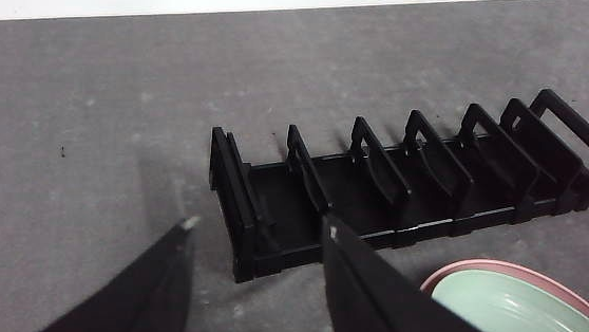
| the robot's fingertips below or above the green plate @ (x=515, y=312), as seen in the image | above |
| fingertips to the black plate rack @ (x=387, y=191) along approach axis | 31.1 centimetres |
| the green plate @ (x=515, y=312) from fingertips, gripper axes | 22.6 centimetres to the right, 24.0 centimetres down, 23.4 centimetres forward |
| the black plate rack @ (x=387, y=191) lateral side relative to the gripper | right |
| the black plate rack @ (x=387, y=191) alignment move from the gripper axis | 12.5 centimetres to the right, 16.3 centimetres down |
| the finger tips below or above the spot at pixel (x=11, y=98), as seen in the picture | below |
